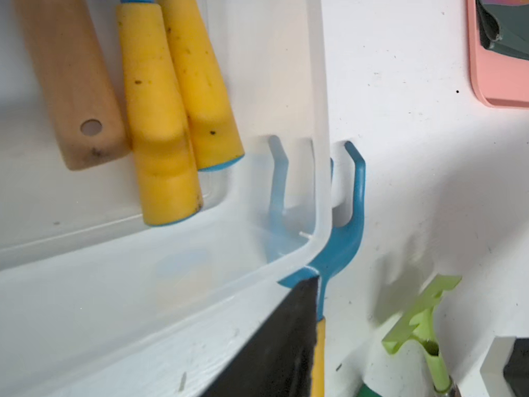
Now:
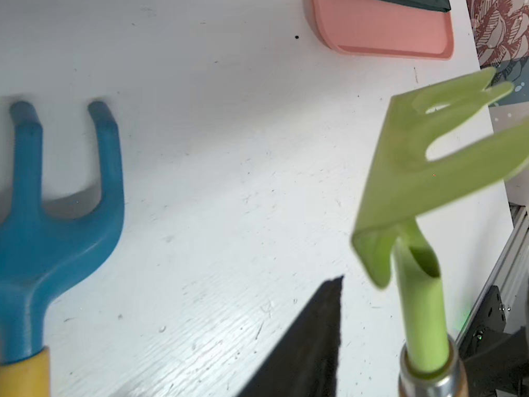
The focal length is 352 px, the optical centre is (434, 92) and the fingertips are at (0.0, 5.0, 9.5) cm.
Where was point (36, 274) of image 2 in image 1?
[325, 262]
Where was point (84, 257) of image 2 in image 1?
[345, 255]
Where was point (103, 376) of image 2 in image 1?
[339, 344]
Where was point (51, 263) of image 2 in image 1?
[332, 255]
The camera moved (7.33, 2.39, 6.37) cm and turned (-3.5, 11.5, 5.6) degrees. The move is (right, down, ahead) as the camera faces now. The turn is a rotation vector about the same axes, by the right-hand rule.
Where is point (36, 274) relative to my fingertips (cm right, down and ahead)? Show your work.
Match in image 1: (325, 262)
Lens distortion: small
Corrected for the turn = (325, 262) rotated by (3.5, -11.5, -5.6) degrees = (264, 263)
Shift in x = 264 − 36 = 228 px
Pixels from centre = 264 − 434 = -170 px
Depth = (focal length × move right − pixels from centre × move ahead) / shift = (352 × 7.33 − (-170) × 6.37) / 228 = (2580.16 − (-1082.9)) / 228 = 3663.06 / 228 = 16.1 cm
Right of the camera ≈ -18.3 cm
Down from the camera ≈ 7.9 cm
From the fingertips = (right, down, depth) − fingertips = (-18.3, 7.9, 16.1) − (0.0, 5.0, 9.5) = (-18.3, 2.9, 6.6) cm
Between the fingers? no
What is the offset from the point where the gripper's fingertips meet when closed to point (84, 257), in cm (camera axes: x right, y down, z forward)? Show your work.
Match in image 1: (345, 255)
Lens distortion: small
Corrected for the turn = (345, 255) rotated by (3.5, -11.5, -5.6) degrees = (285, 251)
Shift in x = 285 − 84 = 201 px
Pixels from centre = 285 − 434 = -149 px
Depth = (focal length × move right − pixels from centre × move ahead) / shift = (352 × 7.33 − (-149) × 6.37) / 201 = (2580.16 − (-949.13)) / 201 = 3529.29 / 201 = 17.6 cm
Right of the camera ≈ -17.6 cm
Down from the camera ≈ 7.8 cm
From the fingertips = (right, down, depth) − fingertips = (-17.6, 7.8, 17.6) − (0.0, 5.0, 9.5) = (-17.6, 2.8, 8.1) cm
Between the fingers? no
